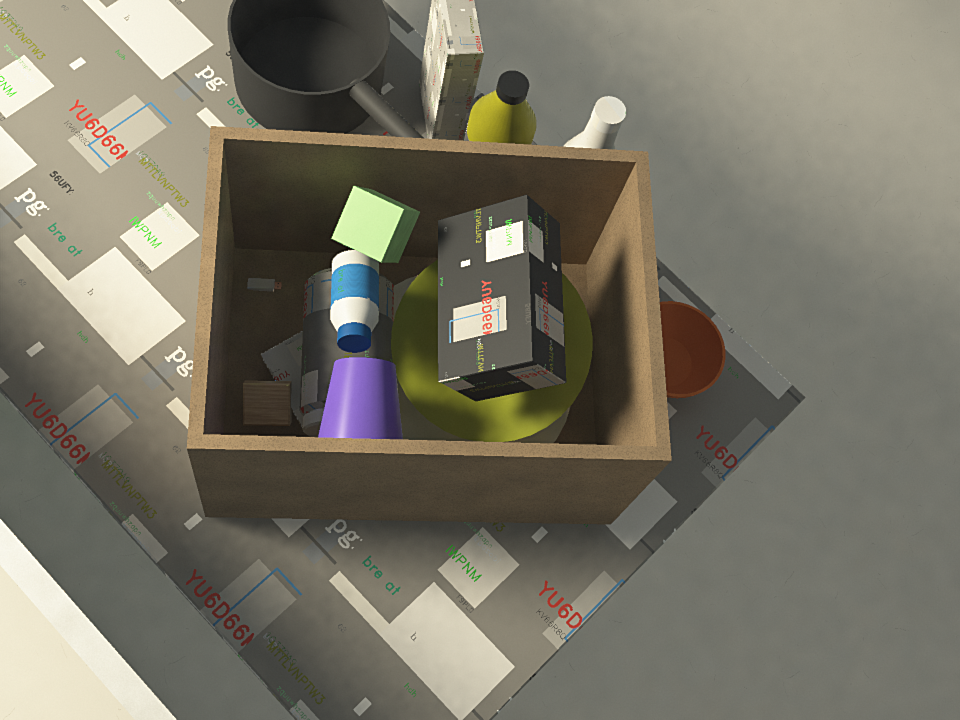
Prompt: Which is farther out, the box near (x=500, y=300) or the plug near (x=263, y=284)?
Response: plug

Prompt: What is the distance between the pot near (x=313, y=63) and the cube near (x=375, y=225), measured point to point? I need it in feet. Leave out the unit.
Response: 1.2

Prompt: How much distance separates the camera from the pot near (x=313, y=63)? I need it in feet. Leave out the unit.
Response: 4.6

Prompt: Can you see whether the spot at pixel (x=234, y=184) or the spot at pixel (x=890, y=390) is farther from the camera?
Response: spot at pixel (x=890, y=390)

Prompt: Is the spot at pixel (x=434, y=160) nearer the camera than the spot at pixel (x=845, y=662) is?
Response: yes

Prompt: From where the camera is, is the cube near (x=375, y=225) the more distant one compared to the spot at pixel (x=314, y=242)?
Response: no

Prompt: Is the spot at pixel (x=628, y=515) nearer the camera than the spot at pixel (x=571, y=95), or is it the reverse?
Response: spot at pixel (x=628, y=515)

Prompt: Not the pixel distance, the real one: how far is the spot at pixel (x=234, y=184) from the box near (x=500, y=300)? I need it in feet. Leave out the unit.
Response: 1.0

